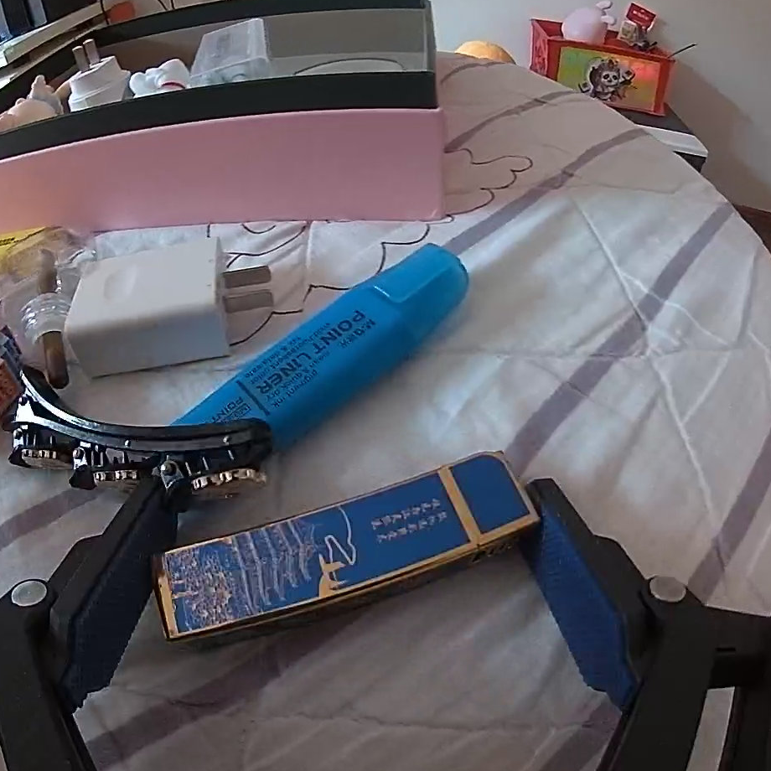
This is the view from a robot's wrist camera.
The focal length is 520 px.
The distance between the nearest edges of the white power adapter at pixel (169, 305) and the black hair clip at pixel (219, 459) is 1.1 cm.
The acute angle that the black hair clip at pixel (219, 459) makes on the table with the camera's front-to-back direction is 78°.
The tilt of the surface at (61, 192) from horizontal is 89°.
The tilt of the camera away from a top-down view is 38°.
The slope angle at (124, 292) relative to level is 2°.
